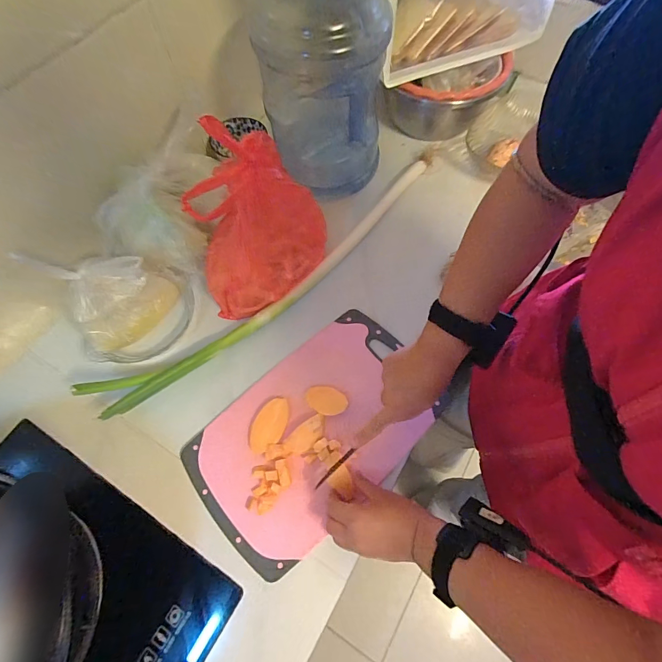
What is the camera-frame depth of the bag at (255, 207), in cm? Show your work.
Edge pixels: (201, 115), (262, 309)
Actual size across the line of sight: about 28.7 cm
Size in the image = sqrt((262 - 201)^2 + (309 - 115)^2) = 203 px
Focal length: about 360 px
Depth = focal length * actual size / size in the image = 360 * 28.7 / 203 = 50.9 cm
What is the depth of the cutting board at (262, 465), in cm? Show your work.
Edge pixels: (215, 522), (403, 345)
Actual size across the line of sight: about 36.4 cm
Size in the image = sqrt((403 - 215)^2 + (522 - 345)^2) = 258 px
Depth = focal length * actual size / size in the image = 360 * 36.4 / 258 = 50.8 cm
